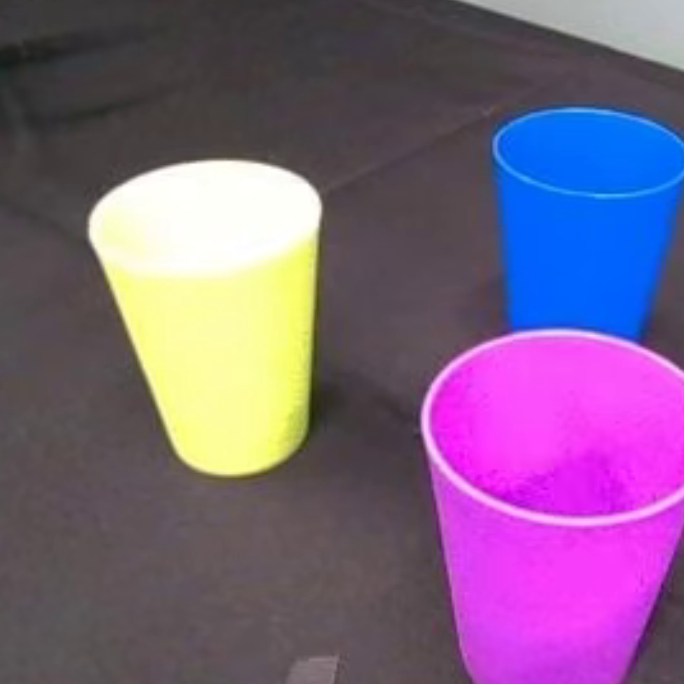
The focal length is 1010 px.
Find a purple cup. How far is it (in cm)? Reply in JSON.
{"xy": [570, 442], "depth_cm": 25.8}
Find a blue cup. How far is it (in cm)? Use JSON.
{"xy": [621, 200], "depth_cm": 29.9}
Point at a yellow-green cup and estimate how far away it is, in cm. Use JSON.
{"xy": [208, 243], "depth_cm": 31.3}
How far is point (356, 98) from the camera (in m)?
0.551
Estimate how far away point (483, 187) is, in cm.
47.4
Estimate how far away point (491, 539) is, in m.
0.205
